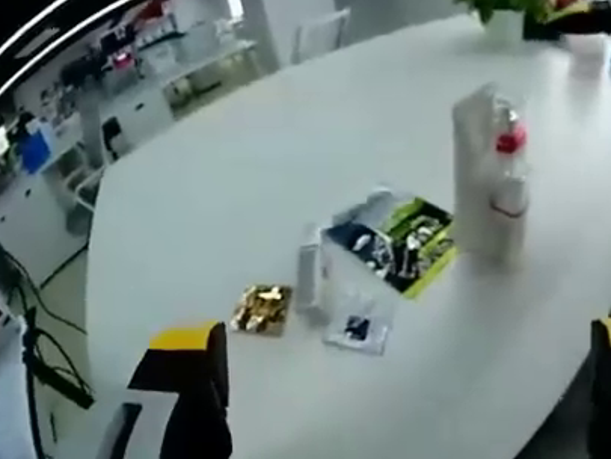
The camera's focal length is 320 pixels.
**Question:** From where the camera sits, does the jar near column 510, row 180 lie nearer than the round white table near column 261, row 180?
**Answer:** Yes

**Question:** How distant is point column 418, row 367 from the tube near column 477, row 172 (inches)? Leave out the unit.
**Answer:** 6.8

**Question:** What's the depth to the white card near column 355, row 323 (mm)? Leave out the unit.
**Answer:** 301

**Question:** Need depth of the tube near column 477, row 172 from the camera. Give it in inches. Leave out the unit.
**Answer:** 8.4

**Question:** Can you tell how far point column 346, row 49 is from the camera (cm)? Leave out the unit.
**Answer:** 110.0

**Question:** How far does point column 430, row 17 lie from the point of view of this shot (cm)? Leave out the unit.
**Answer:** 216.5

